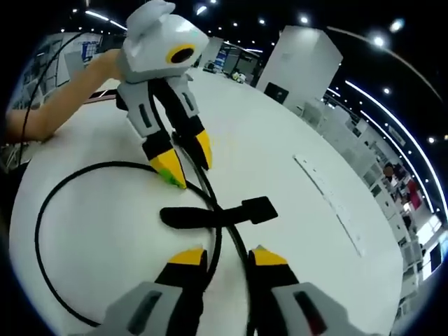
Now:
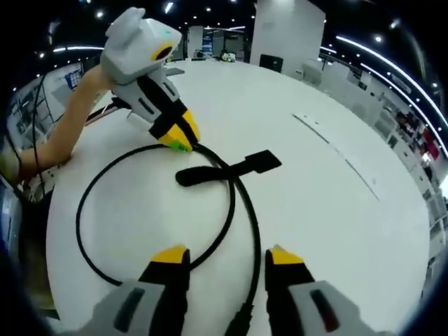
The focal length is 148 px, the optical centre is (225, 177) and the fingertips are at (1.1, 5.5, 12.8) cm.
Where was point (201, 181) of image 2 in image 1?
[191, 226]
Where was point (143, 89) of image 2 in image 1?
[151, 94]
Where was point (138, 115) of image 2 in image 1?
[131, 123]
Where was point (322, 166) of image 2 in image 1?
[315, 220]
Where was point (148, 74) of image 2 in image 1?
[166, 79]
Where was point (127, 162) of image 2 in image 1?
[110, 171]
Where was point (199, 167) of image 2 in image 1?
[190, 208]
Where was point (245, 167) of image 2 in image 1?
[240, 214]
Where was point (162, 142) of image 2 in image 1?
[152, 165]
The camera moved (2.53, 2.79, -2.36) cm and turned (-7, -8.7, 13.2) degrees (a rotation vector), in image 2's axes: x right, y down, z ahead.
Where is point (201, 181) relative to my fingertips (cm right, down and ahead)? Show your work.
Same point in image 1: (191, 226)
Lens distortion: small
Without the rotation = (191, 226) rotated by (7, 8.7, -13.2) degrees = (224, 210)
Shift in y = 210 − 181 = 29 px
Pixels from centre = 210 − 177 = 33 px
Depth = (focal length × move down − pixels from centre × move ahead) ÷ shift = (148 × 2.79 − 33 × (-2.36)) ÷ 29 = (412.92 − (-77.88)) ÷ 29 = 490.8 ÷ 29 = 16.9 cm
Right of the camera = (x − centre x) × depth ÷ focal length = (201 − 225) × 16.9 ÷ 148 = -2.7 cm
Down from the camera = (y − centre y) × depth ÷ focal length = (181 − 177) × 16.9 ÷ 148 = 0.5 cm
Offset = (right, down, depth) − fingertips = (-2.7, 0.5, 16.9) − (1.1, 5.5, 12.8) = (-3.8, -5.0, 4.1) cm
Between the fingers? no
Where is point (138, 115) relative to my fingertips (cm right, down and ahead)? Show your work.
Same point in image 1: (131, 123)
Lens distortion: too large to triangulate
Estimated depth ≈ 13.6 cm
Right of the camera ≈ -9.9 cm
Down from the camera ≈ -7.1 cm
Offset = (right, down, depth) − fingertips = (-9.9, -7.1, 13.6) − (1.1, 5.5, 12.8) = (-11.0, -12.6, 0.8) cm
Between the fingers? no
